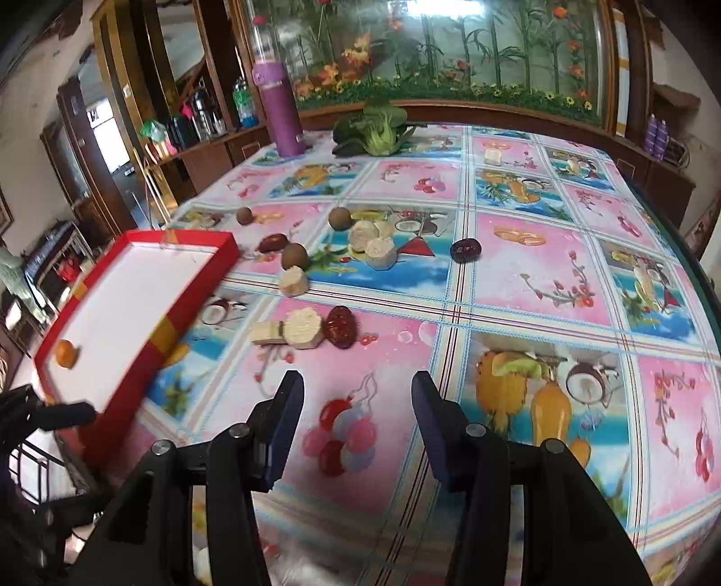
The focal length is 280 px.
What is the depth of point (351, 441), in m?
0.135
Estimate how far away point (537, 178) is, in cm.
31.1
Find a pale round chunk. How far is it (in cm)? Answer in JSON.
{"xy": [304, 324], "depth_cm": 17.5}
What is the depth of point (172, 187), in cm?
163.6
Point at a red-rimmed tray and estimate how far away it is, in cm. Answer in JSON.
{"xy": [126, 316], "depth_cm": 22.9}
